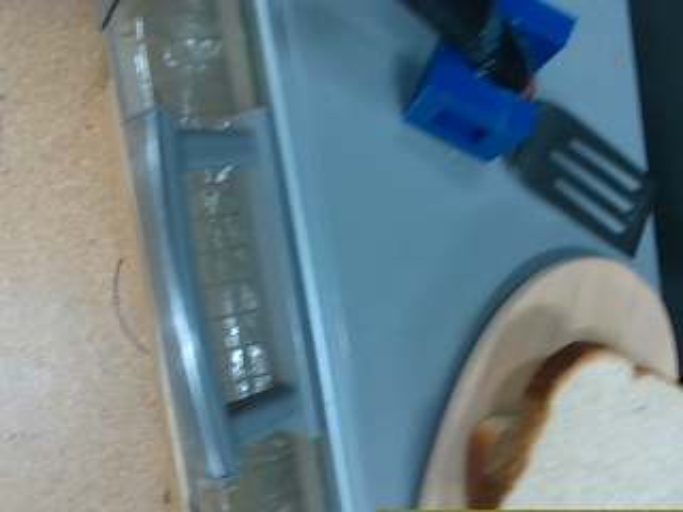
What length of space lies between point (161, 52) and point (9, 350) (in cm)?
23.0

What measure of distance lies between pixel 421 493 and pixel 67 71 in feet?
1.151

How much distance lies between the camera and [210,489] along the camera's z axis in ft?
1.262

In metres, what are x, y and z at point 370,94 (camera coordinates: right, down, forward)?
(0.007, -0.062, 0.257)

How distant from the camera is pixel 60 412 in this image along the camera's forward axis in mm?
442

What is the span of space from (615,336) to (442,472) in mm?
100

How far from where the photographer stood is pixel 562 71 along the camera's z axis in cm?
29.6

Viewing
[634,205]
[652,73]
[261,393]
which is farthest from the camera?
[652,73]

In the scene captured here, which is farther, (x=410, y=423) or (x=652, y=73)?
(x=652, y=73)

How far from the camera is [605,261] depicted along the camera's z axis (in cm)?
28.6

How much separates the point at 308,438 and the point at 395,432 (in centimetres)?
3.6

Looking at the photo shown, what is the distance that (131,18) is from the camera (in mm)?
331

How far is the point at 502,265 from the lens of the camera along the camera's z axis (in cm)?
28.5

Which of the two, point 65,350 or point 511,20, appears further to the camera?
point 65,350

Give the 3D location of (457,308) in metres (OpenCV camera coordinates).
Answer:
(0.045, 0.023, 0.276)

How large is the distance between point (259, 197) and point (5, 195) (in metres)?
0.256

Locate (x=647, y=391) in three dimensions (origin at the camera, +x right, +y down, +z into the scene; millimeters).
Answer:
(109, 51, 242)

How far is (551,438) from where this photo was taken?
22.5 centimetres

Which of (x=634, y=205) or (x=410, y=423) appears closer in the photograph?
(x=410, y=423)

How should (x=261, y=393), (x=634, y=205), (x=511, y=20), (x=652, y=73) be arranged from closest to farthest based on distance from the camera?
(x=511, y=20), (x=261, y=393), (x=634, y=205), (x=652, y=73)

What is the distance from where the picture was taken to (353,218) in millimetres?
256

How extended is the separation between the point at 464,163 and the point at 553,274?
60 mm

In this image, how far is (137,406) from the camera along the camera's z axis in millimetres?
462
